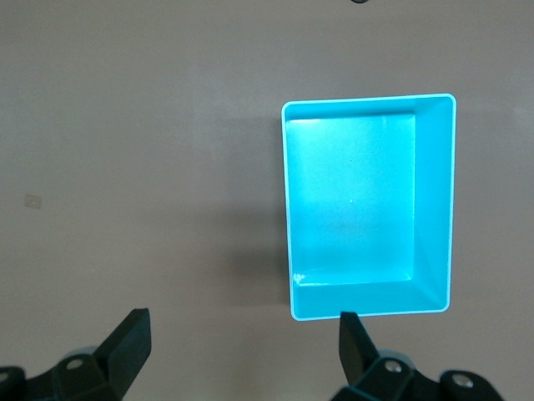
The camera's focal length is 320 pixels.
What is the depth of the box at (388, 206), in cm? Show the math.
Real size ≈ 25.5 cm
Endpoints: (286, 211), (452, 203)
Size in pixels = √((452 − 286)² + (211 − 203)²) = 166 px
Depth = focal length × real size / size in pixels = 320 × 25.5 / 166 = 49.2 cm
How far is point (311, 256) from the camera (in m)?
0.574
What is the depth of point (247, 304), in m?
0.585
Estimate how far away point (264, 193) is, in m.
0.556
